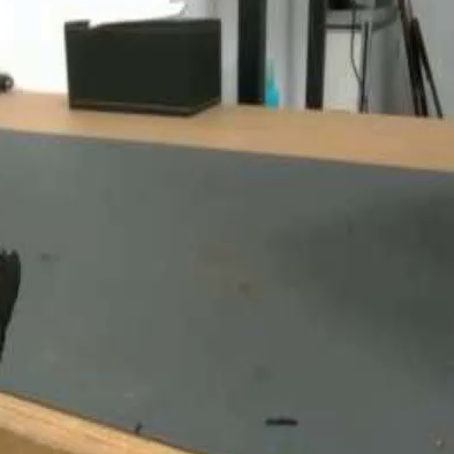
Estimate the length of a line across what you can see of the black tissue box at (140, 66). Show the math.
Real span: about 22.6 cm
Opposite edges: (67, 66), (220, 66)
Apparent span = 220 - 67 = 153 px
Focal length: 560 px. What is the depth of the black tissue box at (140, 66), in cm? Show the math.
Depth = focal length * real span / apparent span = 560 * 22.6 / 153 = 82.7 cm
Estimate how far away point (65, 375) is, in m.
0.285
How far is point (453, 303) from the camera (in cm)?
33.4
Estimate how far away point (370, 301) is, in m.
0.338
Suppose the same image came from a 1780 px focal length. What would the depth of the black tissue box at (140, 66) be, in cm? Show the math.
Depth = focal length * real span / apparent span = 1780 * 22.6 / 153 = 262.9 cm
